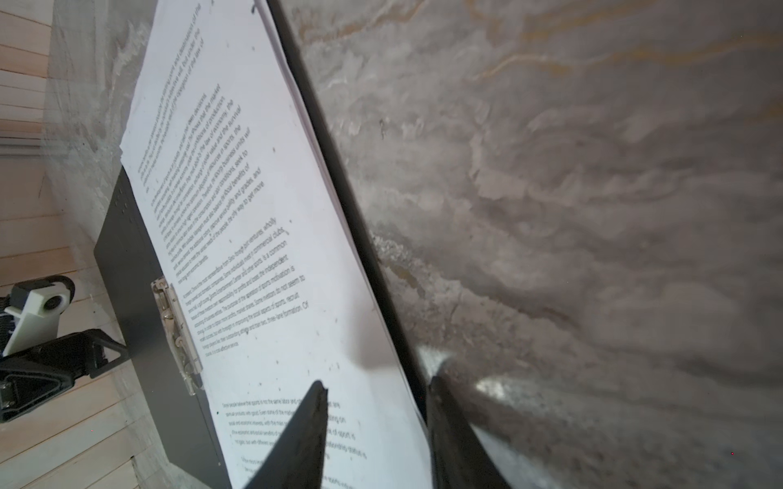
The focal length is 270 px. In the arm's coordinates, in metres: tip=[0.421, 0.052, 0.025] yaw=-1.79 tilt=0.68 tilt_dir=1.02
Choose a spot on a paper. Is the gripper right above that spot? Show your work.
Paper: at (246, 223)
Where the gripper would land: (390, 374)
Offset right in the image ≈ -0.087 m
Offset up in the image ≈ 0.044 m
Image right, in the arm's axes = (cos(yaw), sin(yaw)) = (cos(-1.79), sin(-1.79)) = (-0.217, -0.976)
Image up, in the arm's axes = (-sin(yaw), cos(yaw)) = (0.976, -0.217)
Move = offset right × image right + offset up × image up = -0.087 × (-0.217, -0.976) + 0.044 × (0.976, -0.217) = (0.062, 0.075) m
Goal = tip + move = (0.421, 0.052) + (0.062, 0.075) = (0.483, 0.127) m
Length of the move = √(0.062² + 0.075²) = 0.097 m
Lined up (within 0.02 m)? 0.097 ≥ 0.02, so no
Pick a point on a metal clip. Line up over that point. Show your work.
Metal clip: at (178, 335)
Where the gripper would land: (390, 374)
Offset right in the image ≈ -0.212 m
Offset up in the image ≈ -0.063 m, after correcting for the viewing angle (in raw pixels, the point is above the landing spot)
Image right, in the arm's axes = (cos(yaw), sin(yaw)) = (cos(-1.79), sin(-1.79)) = (-0.217, -0.976)
Image up, in the arm's axes = (-sin(yaw), cos(yaw)) = (0.976, -0.217)
Move = offset right × image right + offset up × image up = -0.212 × (-0.217, -0.976) + (-0.063) × (0.976, -0.217) = (-0.015, 0.221) m
Goal = tip + move = (0.421, 0.052) + (-0.015, 0.221) = (0.406, 0.273) m
Length of the move = √((-0.015)² + 0.221²) = 0.222 m
Lined up already (within 0.02 m)? 0.222 ≥ 0.02, so no
